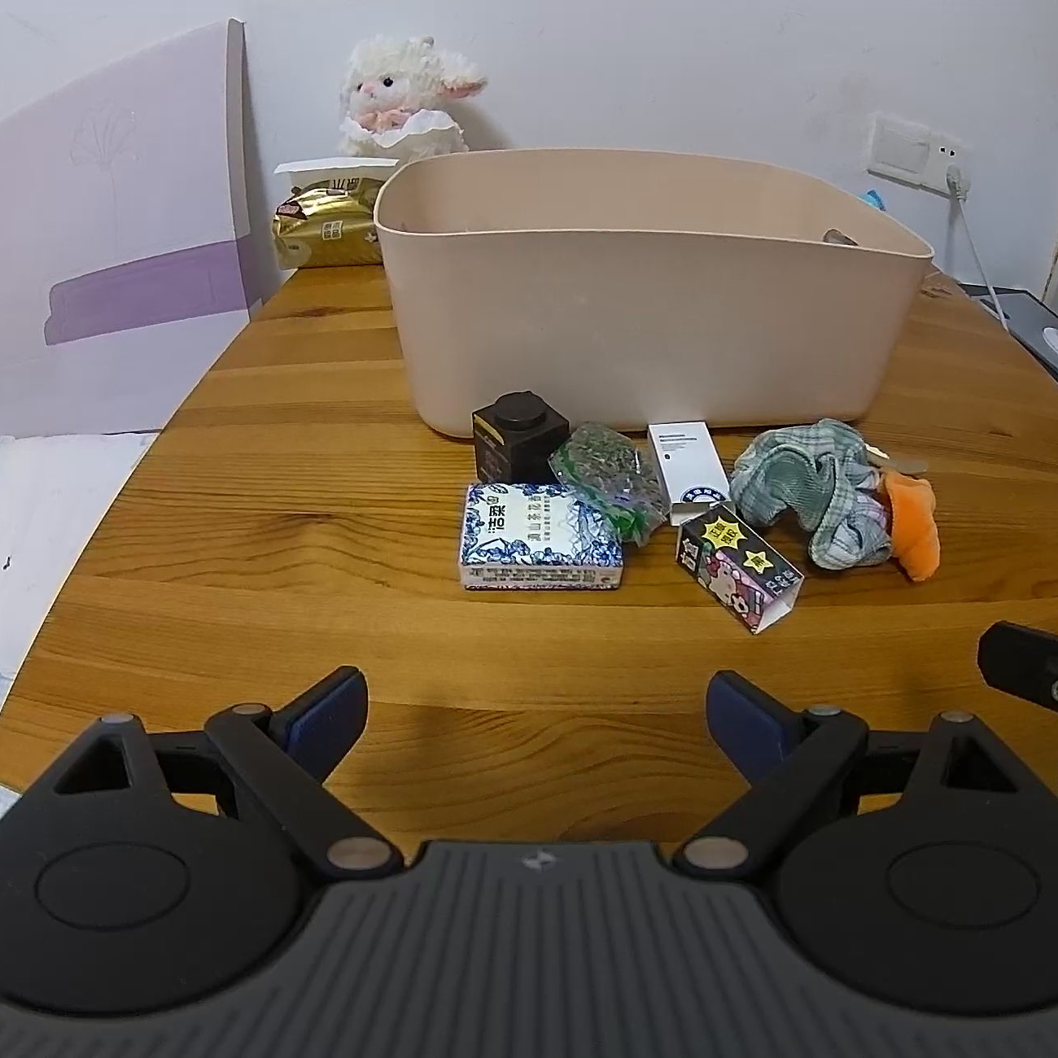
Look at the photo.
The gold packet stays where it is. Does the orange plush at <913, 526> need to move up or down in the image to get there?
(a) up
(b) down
a
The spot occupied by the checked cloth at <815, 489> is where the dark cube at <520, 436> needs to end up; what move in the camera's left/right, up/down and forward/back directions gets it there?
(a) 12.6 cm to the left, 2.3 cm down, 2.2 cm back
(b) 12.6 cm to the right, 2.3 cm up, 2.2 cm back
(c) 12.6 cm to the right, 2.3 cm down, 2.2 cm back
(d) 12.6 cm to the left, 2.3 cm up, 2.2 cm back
c
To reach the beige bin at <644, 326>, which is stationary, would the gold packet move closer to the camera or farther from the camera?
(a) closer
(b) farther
a
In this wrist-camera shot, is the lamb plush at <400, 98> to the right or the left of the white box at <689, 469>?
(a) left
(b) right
a
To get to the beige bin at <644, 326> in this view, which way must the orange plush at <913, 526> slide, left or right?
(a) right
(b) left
b
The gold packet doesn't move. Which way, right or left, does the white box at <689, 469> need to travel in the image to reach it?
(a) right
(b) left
b
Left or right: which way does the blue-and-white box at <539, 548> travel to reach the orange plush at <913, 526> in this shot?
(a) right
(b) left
a
